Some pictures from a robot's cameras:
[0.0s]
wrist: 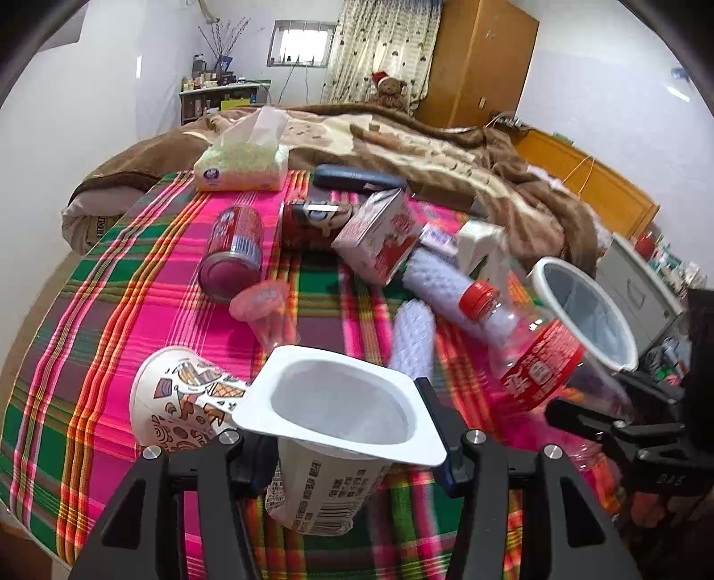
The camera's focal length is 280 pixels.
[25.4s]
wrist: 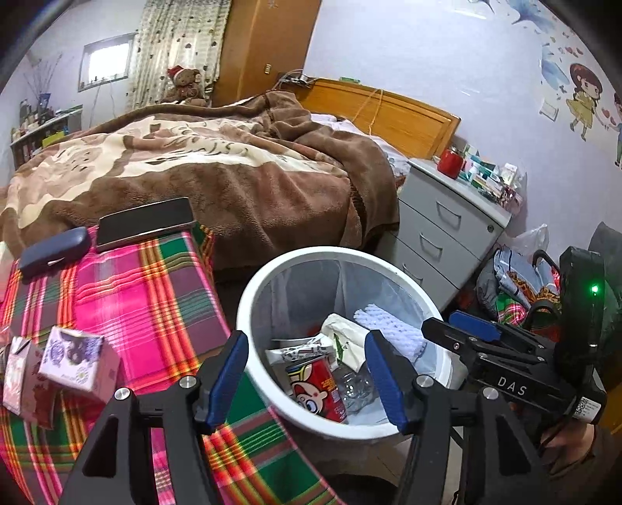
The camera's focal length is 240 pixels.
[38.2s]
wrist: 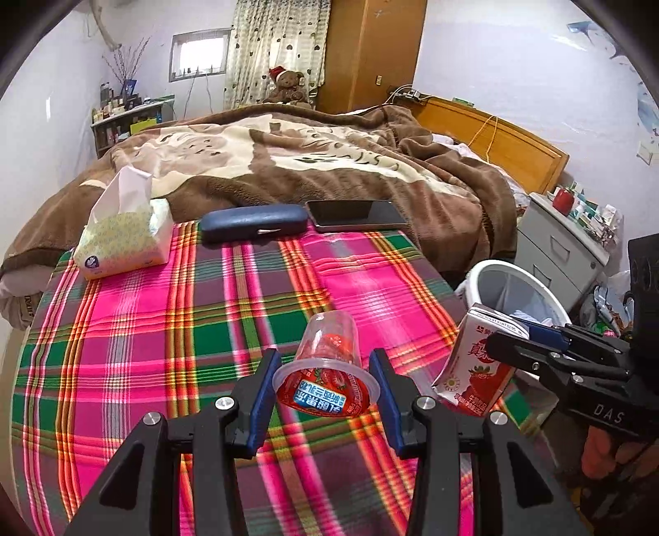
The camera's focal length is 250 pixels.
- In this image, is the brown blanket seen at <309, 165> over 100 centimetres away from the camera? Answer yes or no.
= No.
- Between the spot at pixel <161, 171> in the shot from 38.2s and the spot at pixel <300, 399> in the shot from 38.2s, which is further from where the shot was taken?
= spot at pixel <161, 171> in the shot from 38.2s
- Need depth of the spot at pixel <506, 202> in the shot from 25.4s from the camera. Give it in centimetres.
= 62.7
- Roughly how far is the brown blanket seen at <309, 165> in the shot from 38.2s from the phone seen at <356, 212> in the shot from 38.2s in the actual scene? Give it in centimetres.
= 35.0
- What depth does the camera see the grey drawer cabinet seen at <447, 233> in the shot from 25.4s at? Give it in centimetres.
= 70.8
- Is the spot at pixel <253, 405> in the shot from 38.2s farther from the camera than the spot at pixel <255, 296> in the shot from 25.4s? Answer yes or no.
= No.
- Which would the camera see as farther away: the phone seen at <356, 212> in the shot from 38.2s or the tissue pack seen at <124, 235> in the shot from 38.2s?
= phone
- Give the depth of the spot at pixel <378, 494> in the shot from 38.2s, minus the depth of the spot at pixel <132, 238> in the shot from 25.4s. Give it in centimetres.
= -11.9
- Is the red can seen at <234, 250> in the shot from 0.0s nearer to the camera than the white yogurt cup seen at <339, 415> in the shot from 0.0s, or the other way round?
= white yogurt cup
